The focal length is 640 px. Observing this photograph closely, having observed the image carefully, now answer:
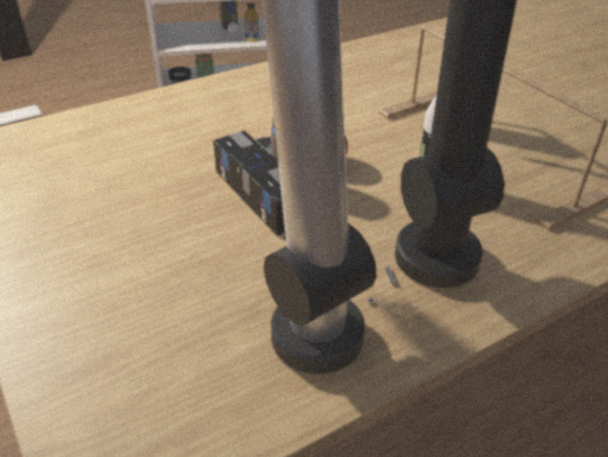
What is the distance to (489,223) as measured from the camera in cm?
107.9

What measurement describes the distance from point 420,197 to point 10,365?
1.942 feet

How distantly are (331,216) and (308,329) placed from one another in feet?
0.581

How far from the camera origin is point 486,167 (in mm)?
879

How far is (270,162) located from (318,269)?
38.2 cm

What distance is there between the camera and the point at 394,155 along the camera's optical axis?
1.235 meters

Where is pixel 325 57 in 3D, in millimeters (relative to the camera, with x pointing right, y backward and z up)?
(21, -619, 165)

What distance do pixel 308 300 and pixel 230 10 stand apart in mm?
2072

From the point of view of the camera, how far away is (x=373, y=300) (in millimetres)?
931

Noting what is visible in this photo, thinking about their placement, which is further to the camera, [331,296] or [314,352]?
[314,352]

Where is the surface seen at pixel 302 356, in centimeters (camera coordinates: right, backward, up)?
(-0.2, -81.4, -16.4)

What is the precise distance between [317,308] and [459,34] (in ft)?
1.187

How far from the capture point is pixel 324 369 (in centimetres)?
82.4

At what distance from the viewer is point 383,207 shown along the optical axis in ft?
3.636

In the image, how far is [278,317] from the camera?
0.861 m

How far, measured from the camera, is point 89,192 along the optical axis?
113.1cm

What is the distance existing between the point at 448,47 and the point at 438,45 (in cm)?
90.8

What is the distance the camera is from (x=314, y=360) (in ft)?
2.662

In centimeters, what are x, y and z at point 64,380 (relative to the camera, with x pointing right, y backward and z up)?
(-30.6, -82.2, -19.4)
